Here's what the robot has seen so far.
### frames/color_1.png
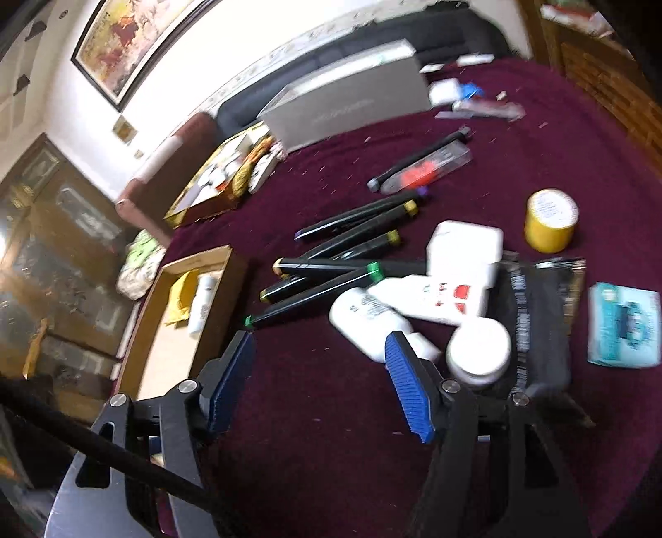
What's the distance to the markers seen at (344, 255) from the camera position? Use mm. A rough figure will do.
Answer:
231
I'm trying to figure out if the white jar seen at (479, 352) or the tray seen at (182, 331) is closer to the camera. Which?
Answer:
white jar
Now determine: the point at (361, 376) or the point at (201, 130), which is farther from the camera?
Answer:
point at (201, 130)
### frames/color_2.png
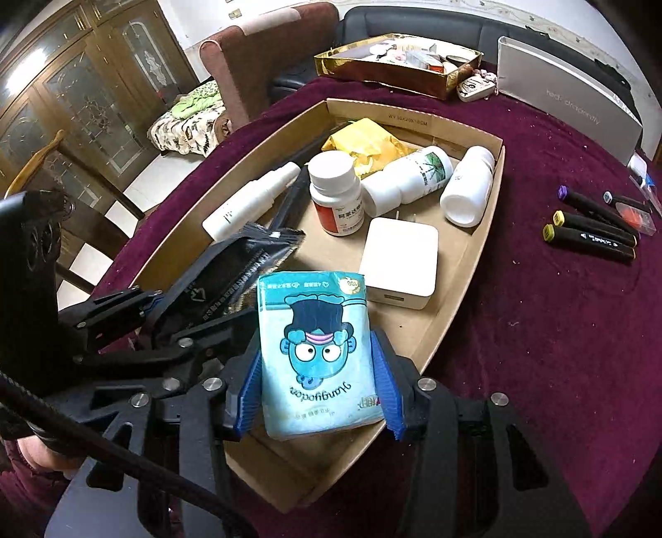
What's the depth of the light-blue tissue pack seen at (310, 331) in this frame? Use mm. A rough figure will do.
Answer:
105
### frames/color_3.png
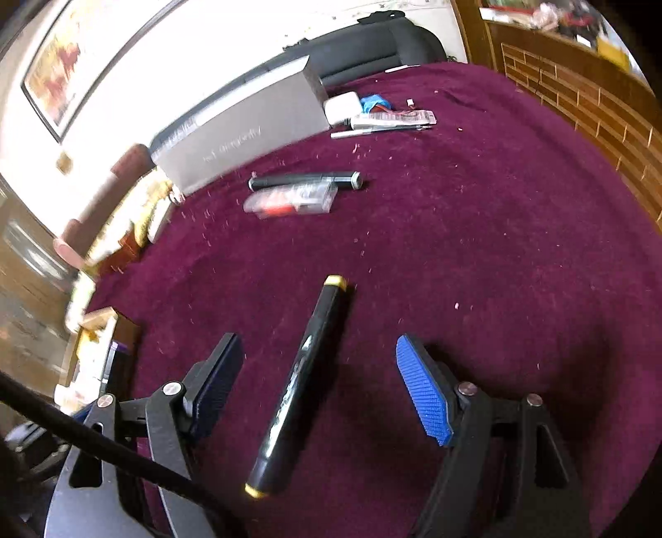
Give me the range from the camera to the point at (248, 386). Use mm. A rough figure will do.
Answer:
161
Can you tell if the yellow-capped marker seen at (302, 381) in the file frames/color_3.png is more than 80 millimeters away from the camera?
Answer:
Yes.
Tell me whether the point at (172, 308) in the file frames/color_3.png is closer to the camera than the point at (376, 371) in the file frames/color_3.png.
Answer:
No.
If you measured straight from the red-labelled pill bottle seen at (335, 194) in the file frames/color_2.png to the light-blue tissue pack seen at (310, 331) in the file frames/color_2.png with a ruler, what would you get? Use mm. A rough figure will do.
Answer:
88
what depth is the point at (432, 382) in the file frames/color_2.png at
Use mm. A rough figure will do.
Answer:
76
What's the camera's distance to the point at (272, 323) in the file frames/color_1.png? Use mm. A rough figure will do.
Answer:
251
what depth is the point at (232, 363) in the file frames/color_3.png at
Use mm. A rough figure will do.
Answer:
99
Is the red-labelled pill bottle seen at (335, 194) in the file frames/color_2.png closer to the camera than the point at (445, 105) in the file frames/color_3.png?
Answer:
Yes.
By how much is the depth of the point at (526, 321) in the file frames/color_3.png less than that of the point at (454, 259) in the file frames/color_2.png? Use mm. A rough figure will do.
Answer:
52
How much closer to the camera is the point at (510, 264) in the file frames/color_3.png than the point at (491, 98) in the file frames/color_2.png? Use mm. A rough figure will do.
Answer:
127
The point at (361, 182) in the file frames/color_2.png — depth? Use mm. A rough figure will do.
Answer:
169
